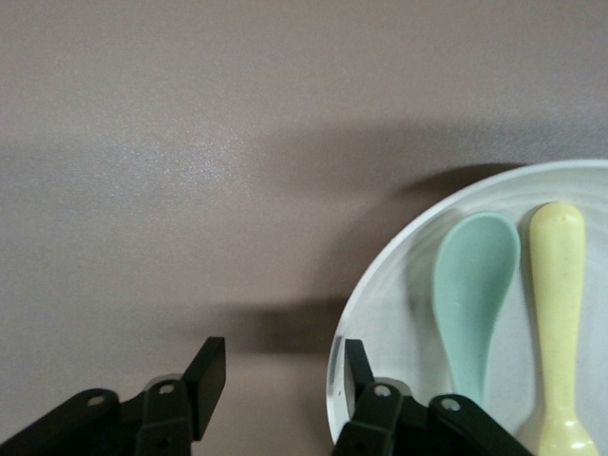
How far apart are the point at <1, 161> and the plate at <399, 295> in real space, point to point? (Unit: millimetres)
200
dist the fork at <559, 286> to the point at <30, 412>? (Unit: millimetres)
276
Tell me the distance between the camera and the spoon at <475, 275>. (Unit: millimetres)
163
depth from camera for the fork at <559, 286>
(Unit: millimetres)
167
